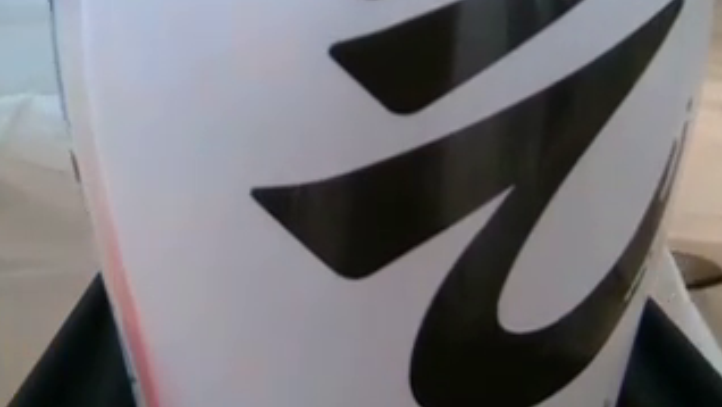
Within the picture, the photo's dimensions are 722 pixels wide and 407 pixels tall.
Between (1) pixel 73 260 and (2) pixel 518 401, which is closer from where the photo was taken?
(2) pixel 518 401

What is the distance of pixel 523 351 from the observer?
2.78 inches

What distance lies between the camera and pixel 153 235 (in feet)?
0.21

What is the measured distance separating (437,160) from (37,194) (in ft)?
0.45

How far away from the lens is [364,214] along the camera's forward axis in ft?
0.20

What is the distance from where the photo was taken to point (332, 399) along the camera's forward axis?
0.07 metres

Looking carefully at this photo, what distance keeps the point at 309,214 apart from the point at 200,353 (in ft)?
0.06

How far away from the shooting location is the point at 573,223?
67 millimetres

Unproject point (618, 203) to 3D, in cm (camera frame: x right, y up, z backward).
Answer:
(2.3, 0.0, -6.9)

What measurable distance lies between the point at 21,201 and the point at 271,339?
0.414ft

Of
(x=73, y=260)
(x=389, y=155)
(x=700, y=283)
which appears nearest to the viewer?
(x=389, y=155)

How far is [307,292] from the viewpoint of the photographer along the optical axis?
0.06 m

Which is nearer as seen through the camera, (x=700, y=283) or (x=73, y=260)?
(x=73, y=260)

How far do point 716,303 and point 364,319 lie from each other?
275mm

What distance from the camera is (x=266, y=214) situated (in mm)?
62

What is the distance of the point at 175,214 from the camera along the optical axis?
63mm

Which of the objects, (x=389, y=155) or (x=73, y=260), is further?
(x=73, y=260)

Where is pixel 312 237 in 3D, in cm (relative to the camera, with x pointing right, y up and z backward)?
(-0.4, -0.3, -6.3)

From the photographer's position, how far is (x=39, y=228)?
17.6 cm

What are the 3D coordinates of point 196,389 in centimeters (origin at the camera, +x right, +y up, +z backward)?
(-1.6, -1.8, -7.1)

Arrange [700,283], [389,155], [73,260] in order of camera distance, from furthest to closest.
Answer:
[700,283] → [73,260] → [389,155]
